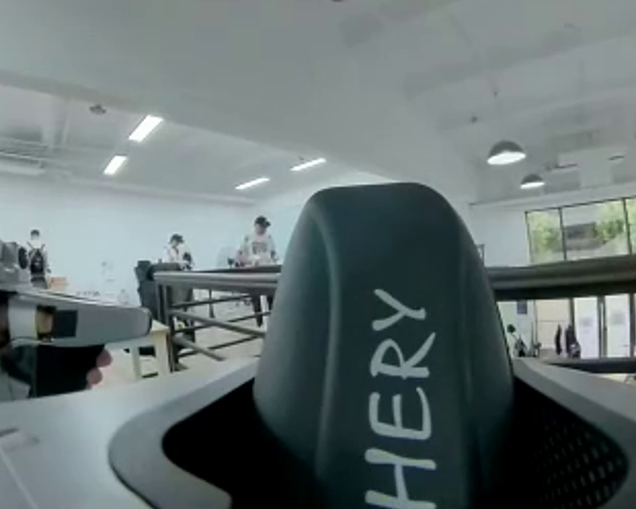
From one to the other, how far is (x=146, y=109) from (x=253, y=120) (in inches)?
37.79

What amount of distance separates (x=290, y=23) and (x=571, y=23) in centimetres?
326.0

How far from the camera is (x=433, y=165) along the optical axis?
16.609ft

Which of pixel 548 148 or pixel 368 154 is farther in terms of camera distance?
pixel 548 148

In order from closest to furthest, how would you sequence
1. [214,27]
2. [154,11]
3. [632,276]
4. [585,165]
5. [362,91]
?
[632,276] < [154,11] < [214,27] < [362,91] < [585,165]

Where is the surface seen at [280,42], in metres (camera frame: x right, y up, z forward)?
(-0.468, 2.081, 2.695)

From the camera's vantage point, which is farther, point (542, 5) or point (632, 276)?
point (542, 5)

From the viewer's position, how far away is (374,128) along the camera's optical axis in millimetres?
3894

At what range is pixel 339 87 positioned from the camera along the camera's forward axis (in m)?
3.372

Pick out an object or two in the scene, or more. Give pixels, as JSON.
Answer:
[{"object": "case", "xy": [386, 397]}]

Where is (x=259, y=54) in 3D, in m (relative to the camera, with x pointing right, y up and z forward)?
(-0.630, 1.850, 2.597)

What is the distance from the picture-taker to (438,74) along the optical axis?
358.8cm

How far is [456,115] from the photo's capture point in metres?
4.437

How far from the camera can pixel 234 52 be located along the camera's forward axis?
2.436m

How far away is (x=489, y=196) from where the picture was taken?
20.135ft

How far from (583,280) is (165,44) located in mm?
2870

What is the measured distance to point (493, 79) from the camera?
11.103 ft

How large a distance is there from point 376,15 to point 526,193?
5155 millimetres
